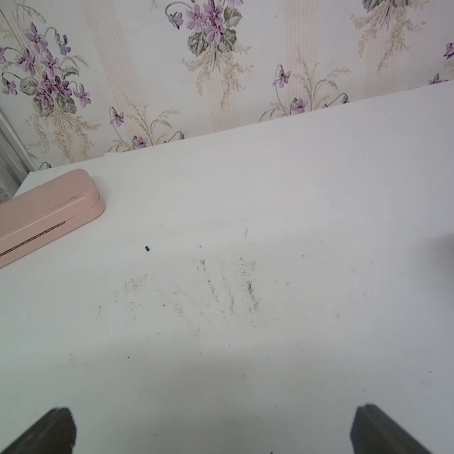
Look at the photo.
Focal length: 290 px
TCP lateral offset to the small pink oblong case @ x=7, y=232: 20.6 cm left
end effector to the small pink oblong case axial: 20.7 cm
